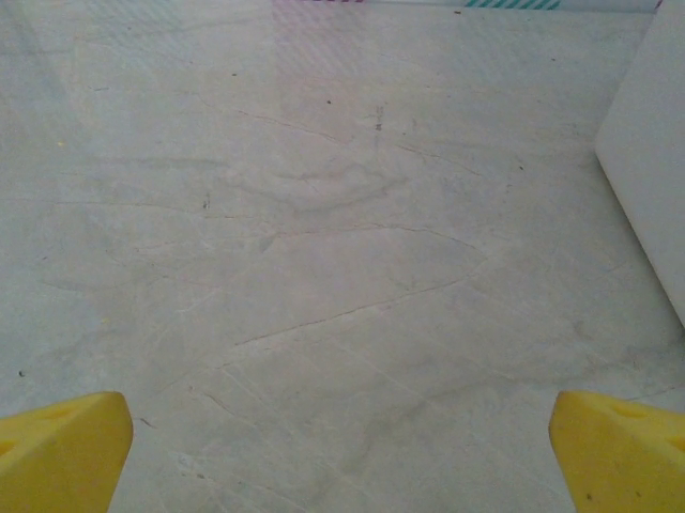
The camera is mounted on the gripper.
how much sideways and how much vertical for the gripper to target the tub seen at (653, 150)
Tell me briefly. Approximately 14.3 centimetres right and 3.4 centimetres up.
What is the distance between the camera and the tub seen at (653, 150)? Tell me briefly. Looks like 18.9 centimetres.
